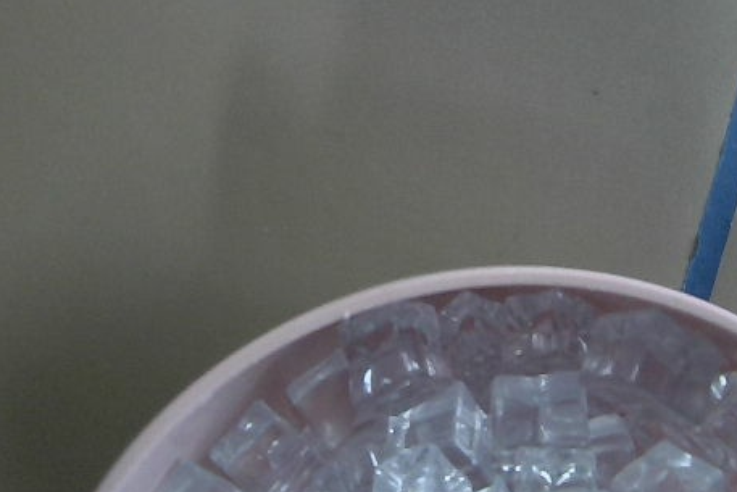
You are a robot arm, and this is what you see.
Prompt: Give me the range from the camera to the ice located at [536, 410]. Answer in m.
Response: 0.194

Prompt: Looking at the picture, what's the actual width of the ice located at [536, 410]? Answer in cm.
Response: 1.7

